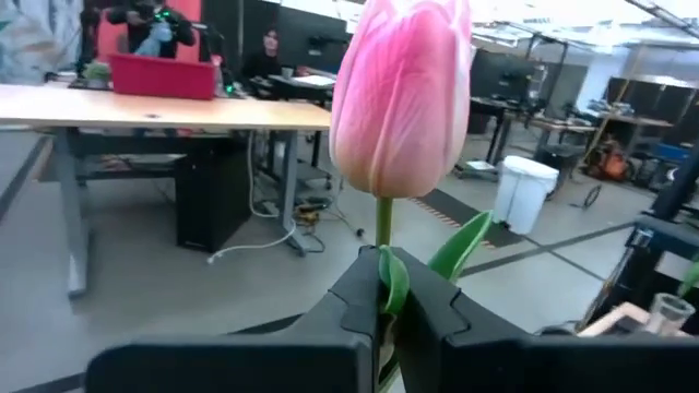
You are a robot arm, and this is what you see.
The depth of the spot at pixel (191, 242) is 2.2 metres.
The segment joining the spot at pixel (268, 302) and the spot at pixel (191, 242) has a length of 0.7 metres.
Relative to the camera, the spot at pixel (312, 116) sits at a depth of 2.2 metres.
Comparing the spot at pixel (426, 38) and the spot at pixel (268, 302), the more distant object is the spot at pixel (268, 302).
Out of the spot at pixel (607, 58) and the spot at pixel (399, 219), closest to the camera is the spot at pixel (399, 219).
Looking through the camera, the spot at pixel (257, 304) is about 1.8 metres away.
